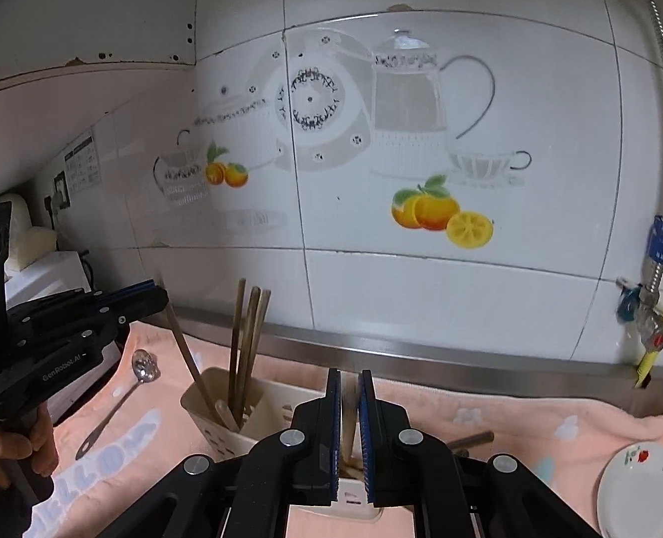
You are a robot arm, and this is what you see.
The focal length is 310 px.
Which is more close to camera, the surface at (x=246, y=245) or the surface at (x=405, y=513)?
The surface at (x=405, y=513) is closer to the camera.
Of the two, the surface at (x=563, y=142) and the surface at (x=446, y=474), which is closest to the camera?
Should be the surface at (x=446, y=474).
I'm wondering how far the surface at (x=246, y=245) is from the surface at (x=405, y=513). [centimeters]
Estimated: 36.7 cm.
How far apart, point to point, are the surface at (x=304, y=66) and the surface at (x=446, y=474) in centimeters?
~32.7 cm
what depth is the surface at (x=312, y=91) at
[centimeters]
Close to 26.7 cm.
From the camera's point of view, which is nearer: the surface at (x=304, y=66) or the surface at (x=478, y=383)?
I'd say the surface at (x=304, y=66).
